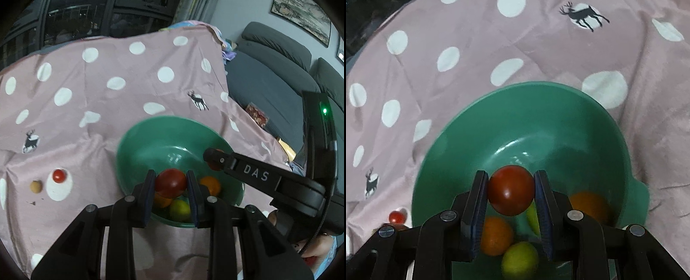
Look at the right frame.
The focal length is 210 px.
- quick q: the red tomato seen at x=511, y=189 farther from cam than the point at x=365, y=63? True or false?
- false
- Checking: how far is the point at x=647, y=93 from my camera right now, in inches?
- 8.7 inches
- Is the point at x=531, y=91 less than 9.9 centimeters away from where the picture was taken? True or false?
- false
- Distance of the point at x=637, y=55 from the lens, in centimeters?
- 26.1 centimeters
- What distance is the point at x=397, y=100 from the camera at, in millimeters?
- 449 millimeters
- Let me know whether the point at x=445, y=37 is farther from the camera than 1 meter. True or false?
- false
